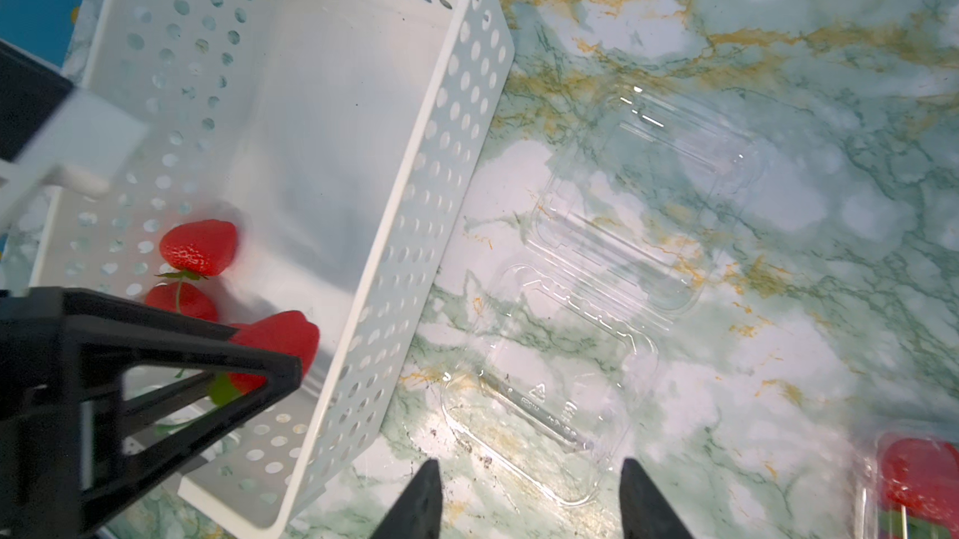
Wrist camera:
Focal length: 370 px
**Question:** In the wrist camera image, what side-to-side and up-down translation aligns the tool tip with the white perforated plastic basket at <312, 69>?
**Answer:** Shift 156 millimetres left and 89 millimetres up.

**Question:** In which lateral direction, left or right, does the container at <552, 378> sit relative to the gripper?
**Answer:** For the container at <552, 378>, it's right.

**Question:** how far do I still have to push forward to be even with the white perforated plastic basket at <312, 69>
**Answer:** About 243 millimetres along the axis.

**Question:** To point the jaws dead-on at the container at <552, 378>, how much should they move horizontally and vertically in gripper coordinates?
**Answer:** It's 20 millimetres right and 76 millimetres down in the gripper's frame.

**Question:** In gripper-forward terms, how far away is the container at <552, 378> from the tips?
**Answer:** 120 millimetres ahead.

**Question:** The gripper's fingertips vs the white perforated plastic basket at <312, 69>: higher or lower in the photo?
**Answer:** In the photo, the gripper's fingertips appear lower than the white perforated plastic basket at <312, 69>.

